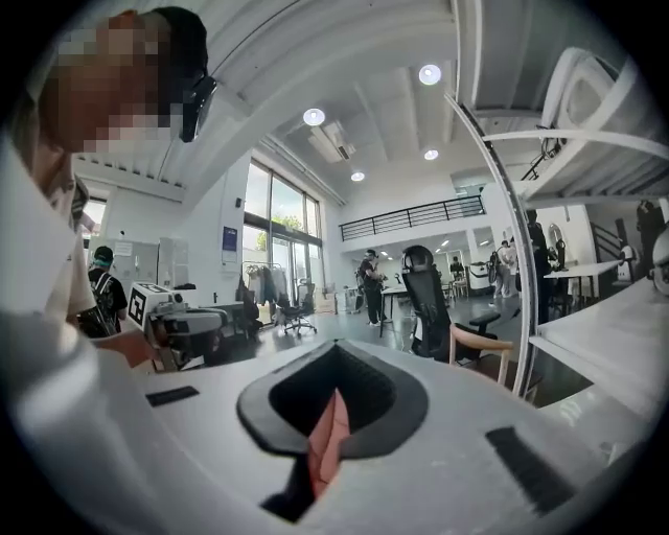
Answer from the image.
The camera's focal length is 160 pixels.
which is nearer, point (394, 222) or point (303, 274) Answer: Point (303, 274)
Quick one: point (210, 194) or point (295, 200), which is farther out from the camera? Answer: Point (295, 200)
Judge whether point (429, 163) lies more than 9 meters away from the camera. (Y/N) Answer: N
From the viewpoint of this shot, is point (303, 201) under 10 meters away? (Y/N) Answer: Y
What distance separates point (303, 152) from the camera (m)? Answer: 4.52 meters
